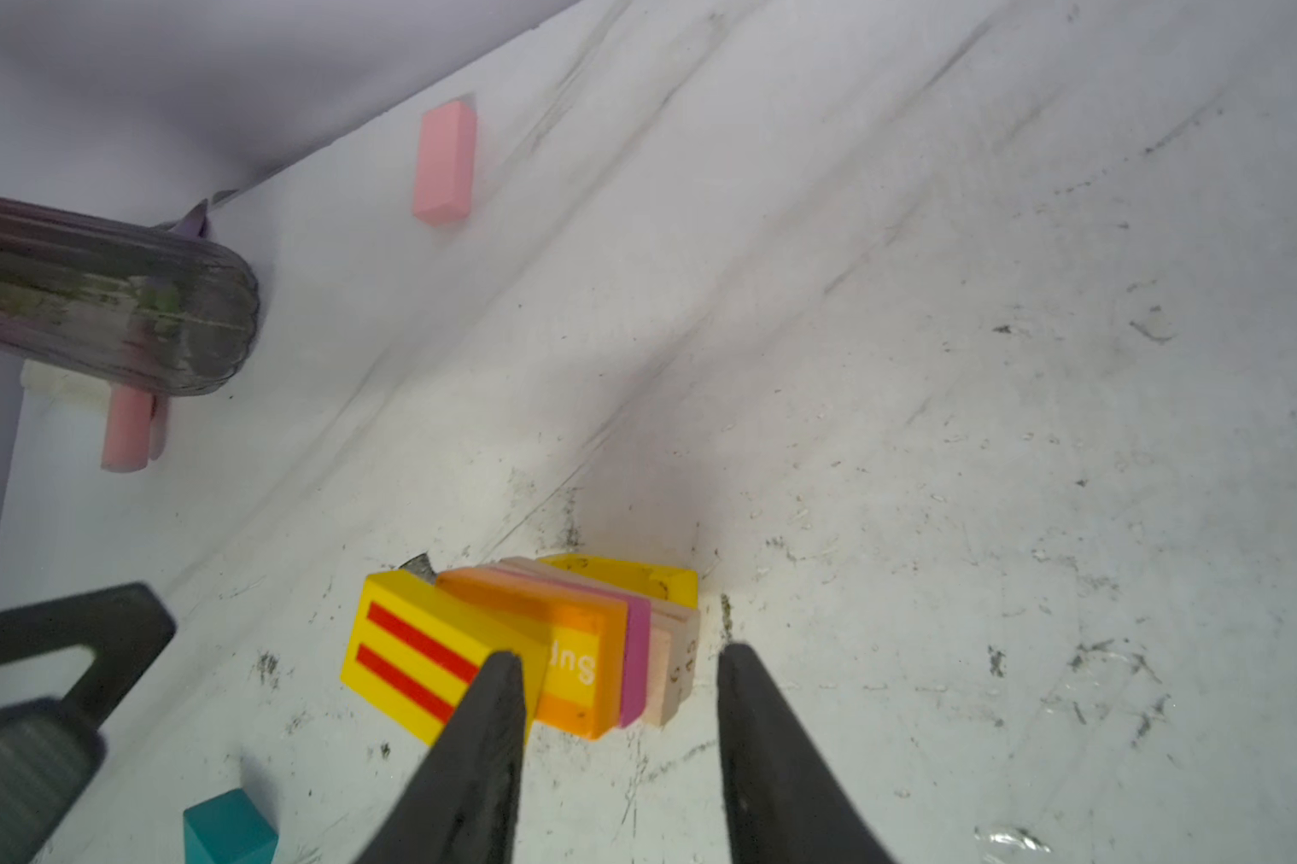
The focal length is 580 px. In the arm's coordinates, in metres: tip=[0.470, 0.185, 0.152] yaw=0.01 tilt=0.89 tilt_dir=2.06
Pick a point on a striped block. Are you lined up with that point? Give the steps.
Striped block: at (420, 638)
Going straight down, the gripper lands at: (790, 596)
Error right in the picture ≈ -0.073 m
Error up in the picture ≈ -0.004 m
Picture right, in the arm's axes = (cos(yaw), sin(yaw)) = (cos(0.01), sin(0.01)) = (1.000, 0.010)
Picture up, in the arm's axes = (-sin(yaw), cos(yaw)) = (-0.010, 1.000)
Move = error right × picture right + error up × picture up = -0.073 × (1.000, 0.010) + (-0.004) × (-0.010, 1.000) = (-0.073, -0.005) m
New position = tip + move = (0.470, 0.185) + (-0.073, -0.005) = (0.397, 0.180) m
Distance to move = √((-0.073)² + (-0.005)²) = 0.073 m
Lined up (within 0.02 m)? 0.073 ≥ 0.02, so no
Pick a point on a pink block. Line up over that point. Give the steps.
Pink block: at (443, 194)
Going straight down, the gripper lands at: (790, 596)
Error right in the picture ≈ -0.162 m
Error up in the picture ≈ 0.185 m
Picture right, in the arm's axes = (cos(yaw), sin(yaw)) = (cos(0.01), sin(0.01)) = (1.000, 0.010)
Picture up, in the arm's axes = (-sin(yaw), cos(yaw)) = (-0.010, 1.000)
Move = error right × picture right + error up × picture up = -0.162 × (1.000, 0.010) + 0.185 × (-0.010, 1.000) = (-0.164, 0.183) m
New position = tip + move = (0.470, 0.185) + (-0.164, 0.183) = (0.306, 0.368) m
Distance to move = √((-0.164)² + 0.183²) = 0.246 m
Already lined up (within 0.02 m)? 0.246 ≥ 0.02, so no
